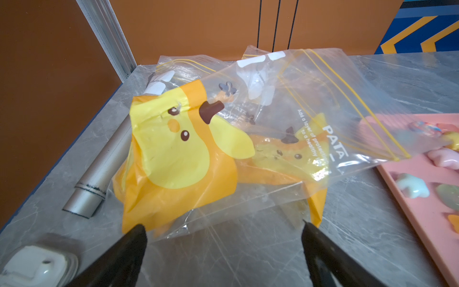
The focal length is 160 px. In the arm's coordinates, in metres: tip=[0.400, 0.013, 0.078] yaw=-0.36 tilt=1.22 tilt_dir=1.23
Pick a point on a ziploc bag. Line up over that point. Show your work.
Ziploc bag: pixel (230, 117)
Spot straight below the gripper: (228, 254)
Gap right in the picture ≈ 0.006 m
Gap up in the picture ≈ 0.084 m
Picture right, in the arm's axes = (cos(yaw), sin(yaw)) = (cos(-0.36), sin(-0.36)) = (0.936, -0.352)
Picture up, in the arm's axes = (-sin(yaw), cos(yaw)) = (0.352, 0.936)
Move = gap right * picture right + gap up * picture up = 0.006 * (0.936, -0.352) + 0.084 * (0.352, 0.936) = (0.035, 0.077) m
New position = tip + move = (0.400, 0.013) + (0.035, 0.077) = (0.435, 0.090) m
Length of the move = sqrt(0.035^2 + 0.077^2) = 0.085 m
Lined up to begin with (within 0.02 m)? 0.085 >= 0.02, so no
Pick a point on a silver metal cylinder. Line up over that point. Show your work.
Silver metal cylinder: pixel (88, 195)
Spot straight below the gripper: (228, 254)
Gap right in the picture ≈ -0.139 m
Gap up in the picture ≈ 0.045 m
Picture right, in the arm's axes = (cos(yaw), sin(yaw)) = (cos(-0.36), sin(-0.36)) = (0.936, -0.352)
Picture up, in the arm's axes = (-sin(yaw), cos(yaw)) = (0.352, 0.936)
Move = gap right * picture right + gap up * picture up = -0.139 * (0.936, -0.352) + 0.045 * (0.352, 0.936) = (-0.114, 0.091) m
New position = tip + move = (0.400, 0.013) + (-0.114, 0.091) = (0.286, 0.104) m
Length of the move = sqrt((-0.114)^2 + 0.091^2) = 0.146 m
Lined up to begin with (within 0.02 m)? 0.146 >= 0.02, so no
